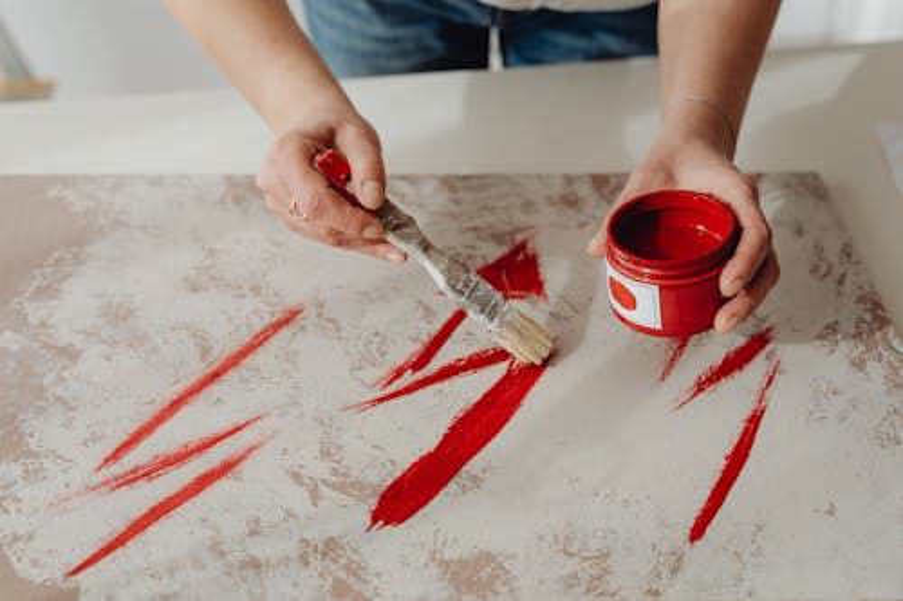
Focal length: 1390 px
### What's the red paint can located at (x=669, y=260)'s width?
About 84 mm across.

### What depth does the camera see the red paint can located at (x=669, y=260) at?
Approximately 779 mm.

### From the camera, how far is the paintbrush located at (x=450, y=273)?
The depth is 850 mm.

